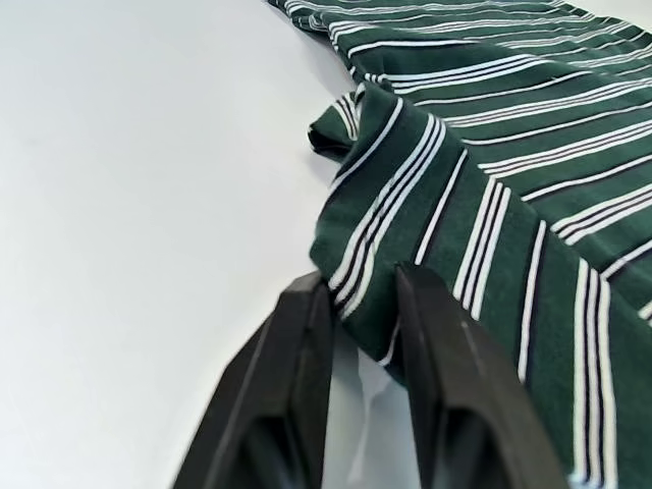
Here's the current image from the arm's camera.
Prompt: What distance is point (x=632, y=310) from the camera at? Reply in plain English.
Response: 9.9 cm or so.

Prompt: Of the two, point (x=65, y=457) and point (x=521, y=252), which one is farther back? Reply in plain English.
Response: Farther: point (x=521, y=252)

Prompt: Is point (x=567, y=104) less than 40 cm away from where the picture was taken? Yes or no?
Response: Yes

